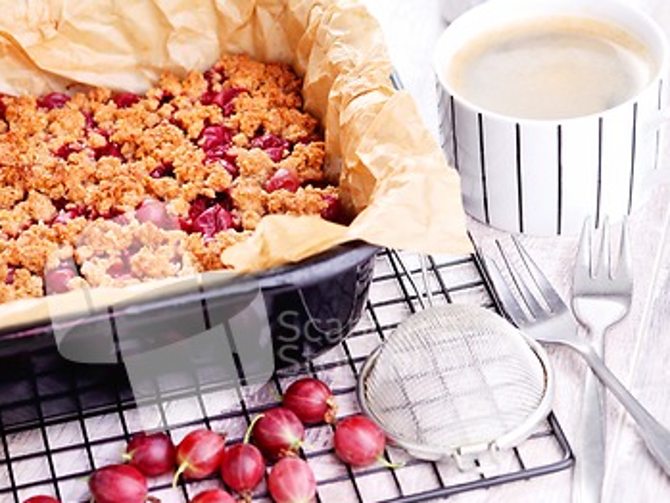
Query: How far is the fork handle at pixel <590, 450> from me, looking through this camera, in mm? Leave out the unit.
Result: 788
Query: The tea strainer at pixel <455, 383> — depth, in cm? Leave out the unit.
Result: 80.8
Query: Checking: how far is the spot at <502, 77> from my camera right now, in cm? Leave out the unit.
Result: 87.8
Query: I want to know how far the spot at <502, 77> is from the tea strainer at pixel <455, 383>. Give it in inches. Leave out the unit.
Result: 5.6
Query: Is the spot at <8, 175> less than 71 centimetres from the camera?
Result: no
